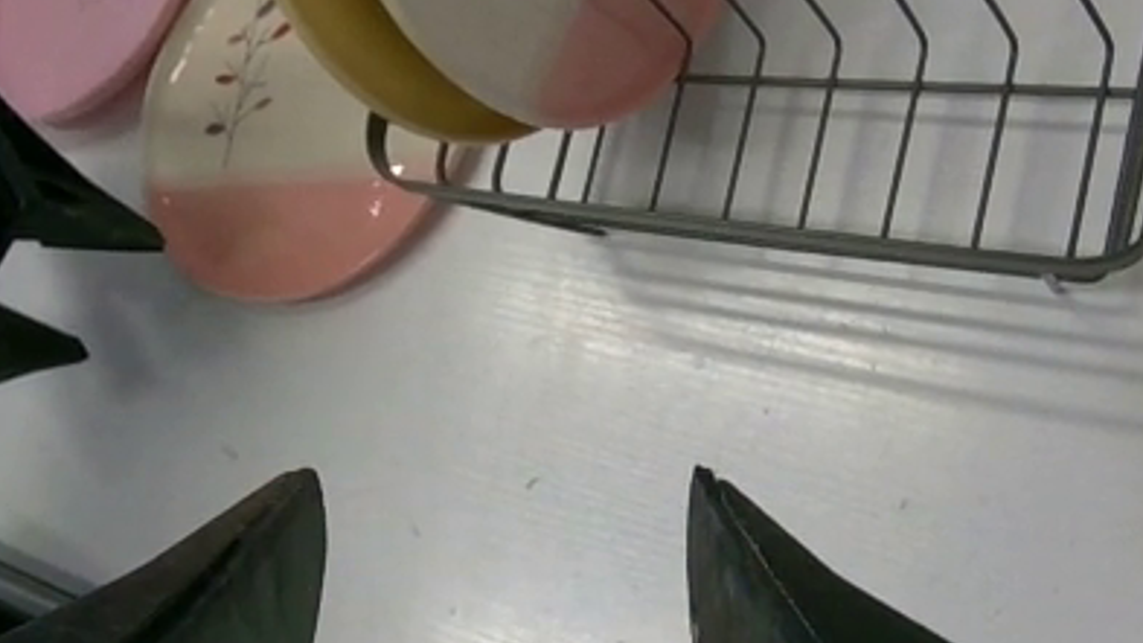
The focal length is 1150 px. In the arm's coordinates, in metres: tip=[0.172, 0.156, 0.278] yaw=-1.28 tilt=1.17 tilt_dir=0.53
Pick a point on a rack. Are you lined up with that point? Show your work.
Rack: pixel (955, 74)
Where the gripper would land, going straight down: (930, 581)
Error right in the picture ≈ 0.022 m
Error up in the picture ≈ 0.177 m
Picture right, in the arm's axes = (cos(yaw), sin(yaw)) = (cos(-1.28), sin(-1.28)) = (0.287, -0.958)
Picture up, in the arm's axes = (-sin(yaw), cos(yaw)) = (0.958, 0.287)
Move = error right × picture right + error up × picture up = 0.022 × (0.287, -0.958) + 0.177 × (0.958, 0.287) = (0.176, 0.030) m
Target = tip + move = (0.172, 0.156) + (0.176, 0.030) = (0.348, 0.186) m
Length of the move = √(0.176² + 0.030²) = 0.179 m
Lined up (within 0.02 m)? 0.179 ≥ 0.02, so no
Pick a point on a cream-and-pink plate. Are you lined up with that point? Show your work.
Cream-and-pink plate: pixel (274, 208)
Where the gripper would land, going straight down: (930, 581)
Error right in the picture ≈ -0.297 m
Error up in the picture ≈ 0.184 m
Picture right, in the arm's axes = (cos(yaw), sin(yaw)) = (cos(-1.28), sin(-1.28)) = (0.287, -0.958)
Picture up, in the arm's axes = (-sin(yaw), cos(yaw)) = (0.958, 0.287)
Move = error right × picture right + error up × picture up = -0.297 × (0.287, -0.958) + 0.184 × (0.958, 0.287) = (0.091, 0.337) m
Target = tip + move = (0.172, 0.156) + (0.091, 0.337) = (0.263, 0.493) m
Length of the move = √(0.091² + 0.337²) = 0.349 m
Lined up (within 0.02 m)? 0.349 ≥ 0.02, so no
